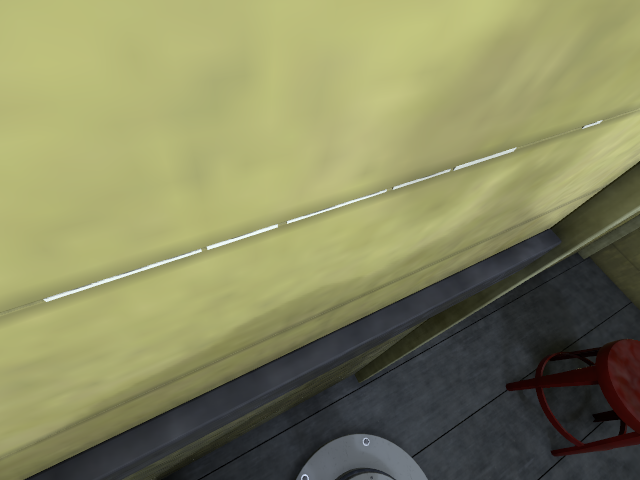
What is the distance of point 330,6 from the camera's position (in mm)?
63

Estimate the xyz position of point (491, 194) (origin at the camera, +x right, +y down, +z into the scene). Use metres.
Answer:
(0.107, -0.028, 0.211)

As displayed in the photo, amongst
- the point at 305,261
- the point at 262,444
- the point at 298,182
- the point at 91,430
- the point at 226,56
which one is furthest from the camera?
the point at 262,444

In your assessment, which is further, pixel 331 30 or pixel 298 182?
pixel 298 182

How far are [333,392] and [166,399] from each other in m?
1.199

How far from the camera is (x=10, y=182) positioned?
6.2 cm

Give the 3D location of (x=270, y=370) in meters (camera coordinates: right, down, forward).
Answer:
(-0.046, 0.121, 0.315)

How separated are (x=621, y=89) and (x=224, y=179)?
0.656 ft

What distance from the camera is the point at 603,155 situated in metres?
0.266

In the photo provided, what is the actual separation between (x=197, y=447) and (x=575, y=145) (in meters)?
0.850

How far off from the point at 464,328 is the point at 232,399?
1530 millimetres

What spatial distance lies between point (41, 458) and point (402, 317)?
313 millimetres

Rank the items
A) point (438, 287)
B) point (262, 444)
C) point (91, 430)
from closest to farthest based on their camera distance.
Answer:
point (91, 430) → point (438, 287) → point (262, 444)

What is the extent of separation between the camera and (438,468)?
1261 mm

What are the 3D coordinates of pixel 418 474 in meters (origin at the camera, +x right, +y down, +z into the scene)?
(0.349, 0.830, 1.200)

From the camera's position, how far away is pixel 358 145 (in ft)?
0.339

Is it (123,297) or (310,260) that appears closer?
(123,297)

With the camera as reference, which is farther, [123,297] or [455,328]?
[455,328]

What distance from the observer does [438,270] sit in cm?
34.2

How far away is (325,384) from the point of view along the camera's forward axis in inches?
41.13

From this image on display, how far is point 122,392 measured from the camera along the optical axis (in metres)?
0.191

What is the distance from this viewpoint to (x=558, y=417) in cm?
143.6

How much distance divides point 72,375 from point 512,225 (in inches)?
13.89
